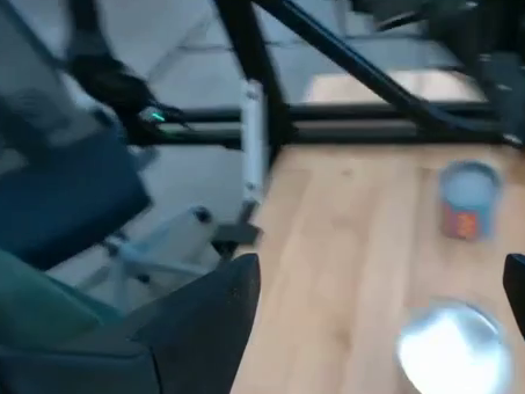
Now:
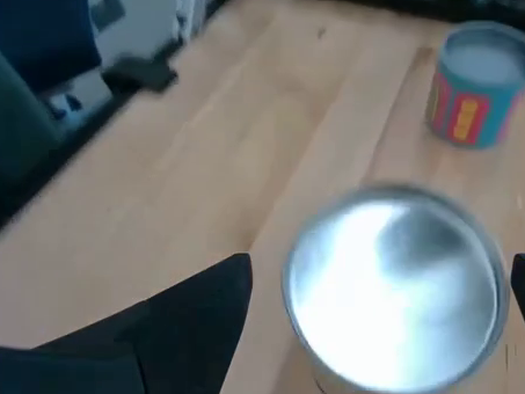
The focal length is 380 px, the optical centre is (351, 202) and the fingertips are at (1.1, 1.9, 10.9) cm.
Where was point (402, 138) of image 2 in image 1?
[426, 244]
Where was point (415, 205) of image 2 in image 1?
[459, 311]
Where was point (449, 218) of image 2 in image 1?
[479, 318]
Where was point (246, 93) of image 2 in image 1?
[311, 233]
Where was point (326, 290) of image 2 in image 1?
[426, 364]
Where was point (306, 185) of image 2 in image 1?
[372, 292]
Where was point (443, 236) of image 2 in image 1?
[480, 331]
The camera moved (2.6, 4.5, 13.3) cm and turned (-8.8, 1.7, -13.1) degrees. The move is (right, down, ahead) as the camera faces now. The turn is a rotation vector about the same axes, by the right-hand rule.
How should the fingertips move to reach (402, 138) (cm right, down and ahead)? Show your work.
Match in image 1: (426, 244)
Lens distortion: small
Without the rotation = (426, 244) rotated by (8.8, -1.7, 13.1) degrees = (409, 200)
Shift in y = 200 - 138 = 62 px
Pixels from centre = 200 - 202 = -2 px
Depth = (focal length · move down - pixels from centre · move ahead) / shift = (380 · 4.5 - (-2) · 13.3) / 62 = (1710 - (-26.6)) / 62 = 1736.6 / 62 = 28.0 cm
Right of the camera = (x - centre x) · depth / focal length = (402 - 351) · 28.0 / 380 = 3.8 cm
Down from the camera = (y - centre y) · depth / focal length = (138 - 202) · 28.0 / 380 = -4.7 cm
From the fingertips = (right, down, depth) - fingertips = (3.8, -4.7, 28.0) - (1.1, 1.9, 10.9) = (2.7, -6.6, 17.1) cm
Between the fingers? no
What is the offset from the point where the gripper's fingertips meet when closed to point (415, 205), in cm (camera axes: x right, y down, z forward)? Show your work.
Match in image 1: (459, 311)
Lens distortion: small
Without the rotation = (459, 311) rotated by (8.8, -1.7, 13.1) degrees = (424, 269)
Shift in y = 269 - 205 = 64 px
Pixels from centre = 269 - 202 = 67 px
Depth = (focal length · move down - pixels from centre · move ahead) / shift = (380 · 4.5 - 67 · 13.3) / 64 = (1710 - 891.1) / 64 = 818.9 / 64 = 12.8 cm
Right of the camera = (x - centre x) · depth / focal length = (415 - 351) · 12.8 / 380 = 2.2 cm
Down from the camera = (y - centre y) · depth / focal length = (205 - 202) · 12.8 / 380 = 0.1 cm
From the fingertips = (right, down, depth) - fingertips = (2.2, 0.1, 12.8) - (1.1, 1.9, 10.9) = (1.1, -1.8, 1.9) cm
Between the fingers? no
